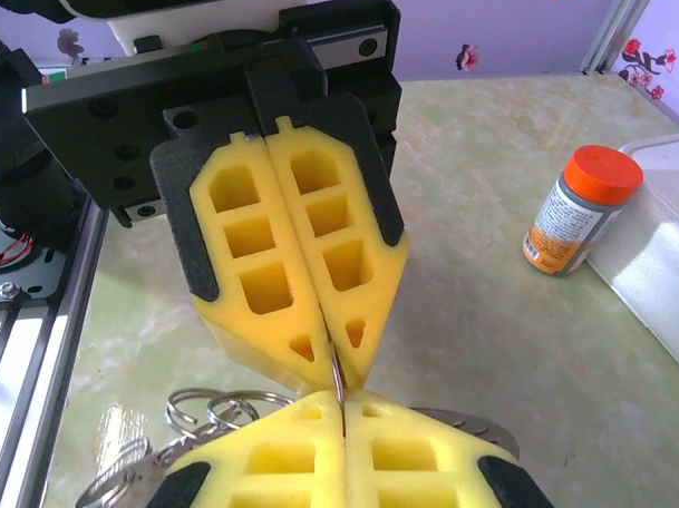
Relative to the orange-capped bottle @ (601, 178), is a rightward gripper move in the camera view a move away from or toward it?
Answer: toward
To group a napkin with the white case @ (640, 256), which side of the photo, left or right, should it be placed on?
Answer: right
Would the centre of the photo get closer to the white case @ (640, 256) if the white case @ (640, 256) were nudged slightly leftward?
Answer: yes
